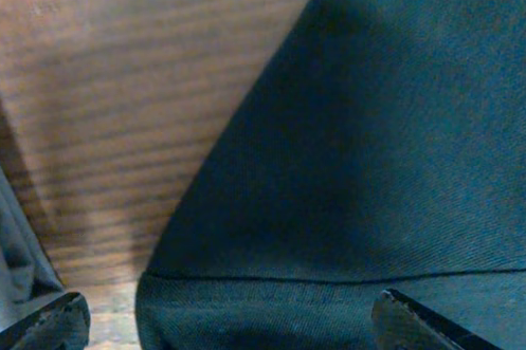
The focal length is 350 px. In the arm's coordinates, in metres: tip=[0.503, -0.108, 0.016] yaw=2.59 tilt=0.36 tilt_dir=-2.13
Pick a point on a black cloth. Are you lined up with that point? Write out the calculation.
Black cloth: pixel (367, 187)
Going straight down, the gripper lands at: (229, 282)
Error right in the image ≈ 0.046 m
Error up in the image ≈ 0.033 m
Image right, in the arm's axes = (cos(yaw), sin(yaw)) = (cos(2.59), sin(2.59)) = (-0.852, 0.524)
Image up, in the arm's axes = (-sin(yaw), cos(yaw)) = (-0.524, -0.852)
Move = error right · image right + error up · image up = 0.046 · (-0.852, 0.524) + 0.033 · (-0.524, -0.852) = (-0.056, -0.004) m
Goal = tip + move = (0.503, -0.108) + (-0.056, -0.004) = (0.447, -0.112) m
Length of the move = √((-0.056)² + (-0.004)²) = 0.056 m
Lined up (within 0.02 m)? 0.056 ≥ 0.02, so no
